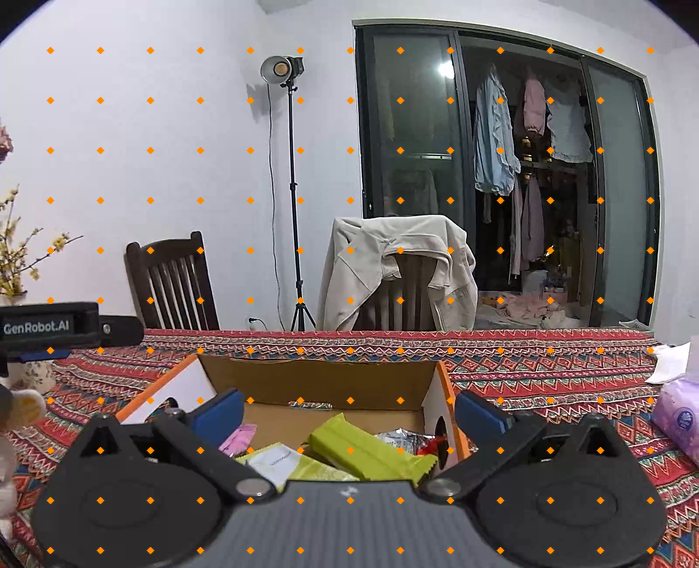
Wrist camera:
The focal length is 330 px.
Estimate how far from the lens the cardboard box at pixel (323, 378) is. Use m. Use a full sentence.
The photo places the cardboard box at pixel (323, 378) at a depth of 0.39 metres.
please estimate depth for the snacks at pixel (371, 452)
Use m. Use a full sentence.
The z-distance from the camera to the snacks at pixel (371, 452) is 0.25 metres.
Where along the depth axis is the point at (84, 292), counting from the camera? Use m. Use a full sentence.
From the lens, the point at (84, 292) is about 0.63 metres away.
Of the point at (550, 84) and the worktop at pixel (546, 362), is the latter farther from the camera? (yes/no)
no
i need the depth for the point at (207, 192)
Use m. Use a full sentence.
The camera sees the point at (207, 192) at a depth of 1.19 metres.
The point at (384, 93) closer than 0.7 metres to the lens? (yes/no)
no
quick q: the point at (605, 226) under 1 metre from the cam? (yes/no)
no
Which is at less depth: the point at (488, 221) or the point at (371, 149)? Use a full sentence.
Of the point at (488, 221) and the point at (371, 149), nearest the camera position is the point at (371, 149).
